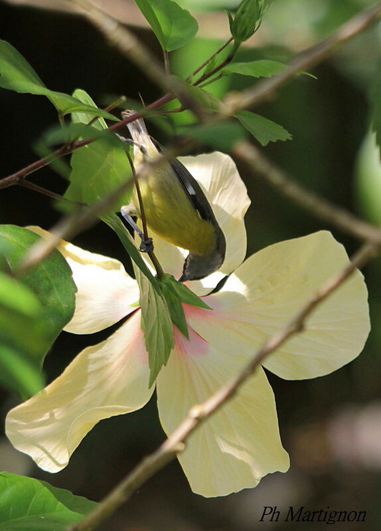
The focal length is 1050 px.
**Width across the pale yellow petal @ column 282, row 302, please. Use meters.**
about 0.060 meters

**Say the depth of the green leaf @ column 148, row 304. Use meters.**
about 0.316 meters

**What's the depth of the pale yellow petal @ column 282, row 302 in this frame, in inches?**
about 14.0 inches

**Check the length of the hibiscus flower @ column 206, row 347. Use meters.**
about 0.127 meters

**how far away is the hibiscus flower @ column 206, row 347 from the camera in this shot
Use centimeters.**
about 35.6 centimeters

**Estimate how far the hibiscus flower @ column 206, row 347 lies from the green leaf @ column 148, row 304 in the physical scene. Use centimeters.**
about 4.7 centimeters

